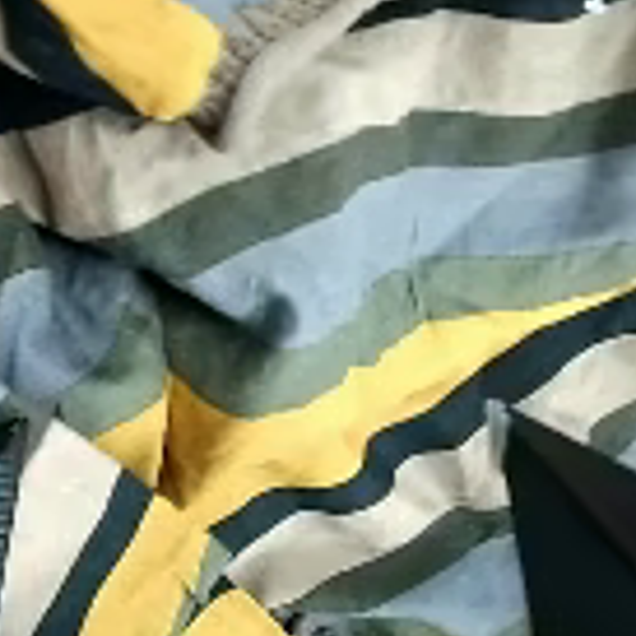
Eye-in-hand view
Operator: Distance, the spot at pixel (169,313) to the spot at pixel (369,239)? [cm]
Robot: 4.8
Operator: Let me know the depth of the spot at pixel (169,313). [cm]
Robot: 23.4
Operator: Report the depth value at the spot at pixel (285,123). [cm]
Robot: 22.3
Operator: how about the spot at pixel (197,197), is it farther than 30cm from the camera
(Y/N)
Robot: N.
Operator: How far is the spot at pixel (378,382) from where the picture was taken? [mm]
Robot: 281
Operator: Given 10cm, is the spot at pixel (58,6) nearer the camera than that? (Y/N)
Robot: N.
